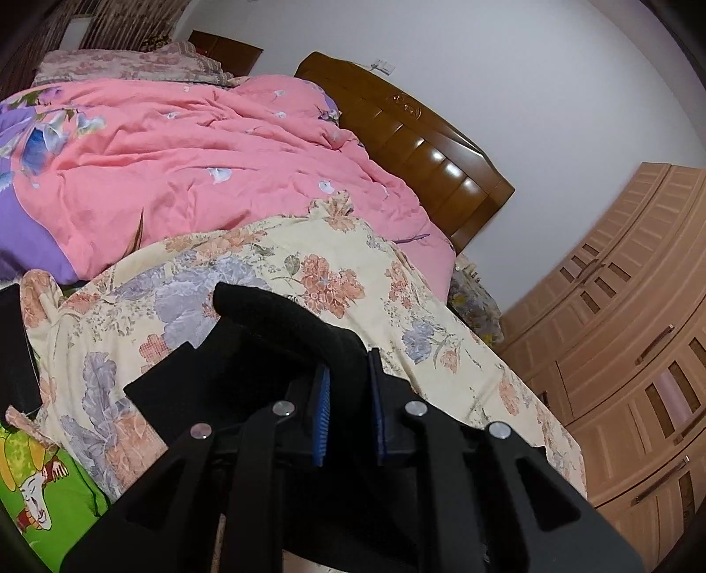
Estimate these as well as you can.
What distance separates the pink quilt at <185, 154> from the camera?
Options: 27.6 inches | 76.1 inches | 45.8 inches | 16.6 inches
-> 16.6 inches
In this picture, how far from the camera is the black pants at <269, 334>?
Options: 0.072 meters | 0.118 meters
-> 0.118 meters
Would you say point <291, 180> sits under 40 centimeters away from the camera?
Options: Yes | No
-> No
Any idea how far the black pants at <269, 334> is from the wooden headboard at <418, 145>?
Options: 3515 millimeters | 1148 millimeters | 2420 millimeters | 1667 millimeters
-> 1667 millimeters
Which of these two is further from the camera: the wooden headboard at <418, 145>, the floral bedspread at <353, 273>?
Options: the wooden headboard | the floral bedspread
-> the wooden headboard
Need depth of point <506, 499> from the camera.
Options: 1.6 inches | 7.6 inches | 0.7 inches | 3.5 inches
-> 1.6 inches
